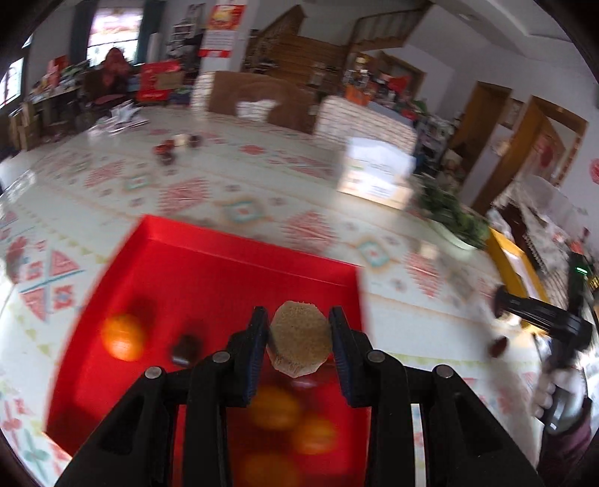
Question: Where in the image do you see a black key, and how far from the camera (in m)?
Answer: black key not found

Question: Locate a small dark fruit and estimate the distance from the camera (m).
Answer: <185, 348>, 0.143 meters

